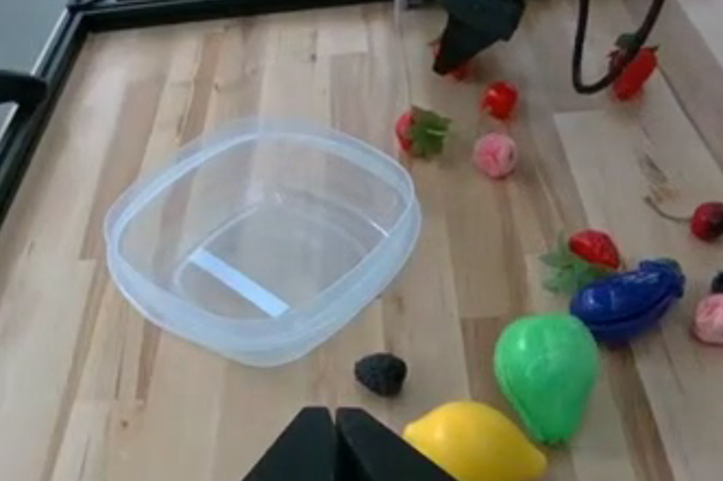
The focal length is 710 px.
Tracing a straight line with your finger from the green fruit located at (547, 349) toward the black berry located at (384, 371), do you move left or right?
left
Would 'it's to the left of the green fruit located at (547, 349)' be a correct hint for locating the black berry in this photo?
yes
